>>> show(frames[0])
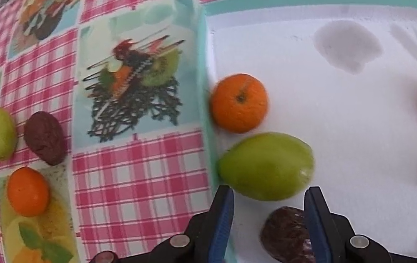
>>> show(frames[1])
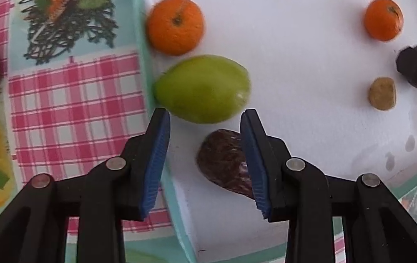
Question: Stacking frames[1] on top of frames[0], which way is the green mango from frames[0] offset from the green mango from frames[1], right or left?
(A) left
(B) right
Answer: (B) right

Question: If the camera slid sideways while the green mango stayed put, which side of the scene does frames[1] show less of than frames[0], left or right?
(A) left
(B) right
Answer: (A) left

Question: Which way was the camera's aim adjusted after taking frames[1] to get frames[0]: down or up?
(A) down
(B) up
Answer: (B) up

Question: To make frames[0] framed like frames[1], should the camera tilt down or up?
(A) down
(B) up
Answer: (A) down

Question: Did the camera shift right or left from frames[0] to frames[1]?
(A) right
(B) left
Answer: (A) right

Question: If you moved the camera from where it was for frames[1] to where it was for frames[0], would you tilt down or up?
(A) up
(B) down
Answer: (A) up

